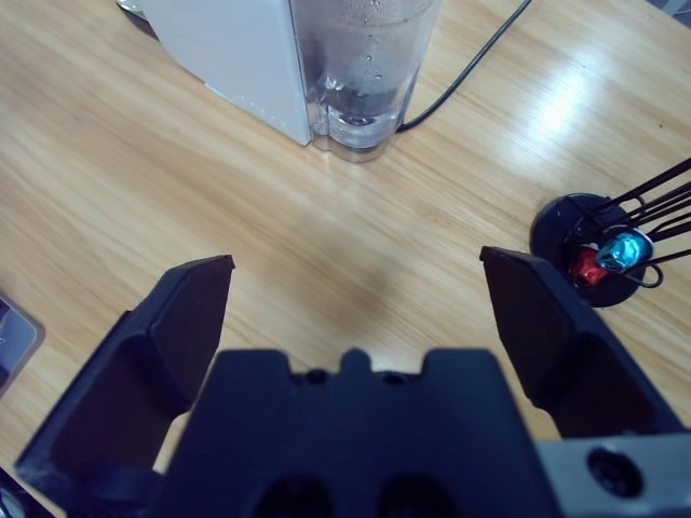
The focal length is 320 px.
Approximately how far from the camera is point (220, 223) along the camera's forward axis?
0.299 meters

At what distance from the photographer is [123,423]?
0.069m

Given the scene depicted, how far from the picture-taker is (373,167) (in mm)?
317

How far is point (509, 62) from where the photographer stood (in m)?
0.349

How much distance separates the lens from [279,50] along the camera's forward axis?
0.700ft

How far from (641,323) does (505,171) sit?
7.57 inches

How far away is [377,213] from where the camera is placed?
0.308 meters

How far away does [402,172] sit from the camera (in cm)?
31.8

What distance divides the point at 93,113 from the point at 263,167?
0.601ft

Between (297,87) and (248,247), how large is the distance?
139 millimetres

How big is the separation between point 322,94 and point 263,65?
0.047 meters

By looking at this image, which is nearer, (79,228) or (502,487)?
(502,487)

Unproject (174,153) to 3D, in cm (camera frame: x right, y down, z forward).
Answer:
(-17.5, -11.7, 31.1)

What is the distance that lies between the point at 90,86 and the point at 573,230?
50.3 centimetres

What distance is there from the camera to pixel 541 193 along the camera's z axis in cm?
31.9

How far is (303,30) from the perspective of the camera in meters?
0.194

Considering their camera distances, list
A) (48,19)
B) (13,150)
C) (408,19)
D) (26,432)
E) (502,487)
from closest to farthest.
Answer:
1. (502,487)
2. (408,19)
3. (26,432)
4. (13,150)
5. (48,19)

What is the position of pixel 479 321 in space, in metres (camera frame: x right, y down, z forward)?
(0.114, 0.043, 0.291)

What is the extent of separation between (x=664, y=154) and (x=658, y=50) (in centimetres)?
14.7

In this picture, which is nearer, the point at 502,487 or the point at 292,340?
the point at 502,487

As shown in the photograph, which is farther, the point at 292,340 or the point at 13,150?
the point at 13,150

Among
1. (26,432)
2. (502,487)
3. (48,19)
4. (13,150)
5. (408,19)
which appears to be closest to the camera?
(502,487)

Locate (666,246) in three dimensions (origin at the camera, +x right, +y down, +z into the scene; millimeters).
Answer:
(313, -27, 314)
